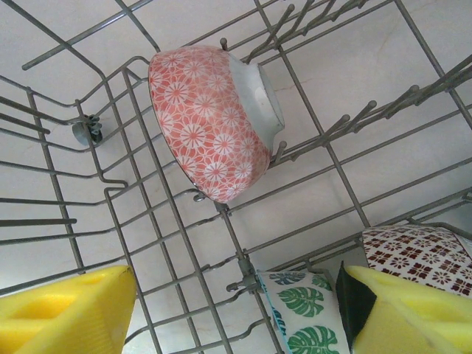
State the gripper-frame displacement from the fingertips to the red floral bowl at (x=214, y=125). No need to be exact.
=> Left: 0.01 m, up: 0.03 m, forward: 0.09 m.
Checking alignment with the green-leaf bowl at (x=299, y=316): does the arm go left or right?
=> Right.
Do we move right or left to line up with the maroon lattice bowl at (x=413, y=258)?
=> Right.
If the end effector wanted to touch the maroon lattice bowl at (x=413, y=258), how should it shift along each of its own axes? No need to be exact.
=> Right: 0.10 m, down: 0.04 m, forward: 0.05 m.
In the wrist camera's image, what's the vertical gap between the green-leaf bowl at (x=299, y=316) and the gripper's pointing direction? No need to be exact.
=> Down: 0.07 m.
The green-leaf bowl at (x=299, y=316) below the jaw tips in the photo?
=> Yes.
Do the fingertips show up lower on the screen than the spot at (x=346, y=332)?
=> No.
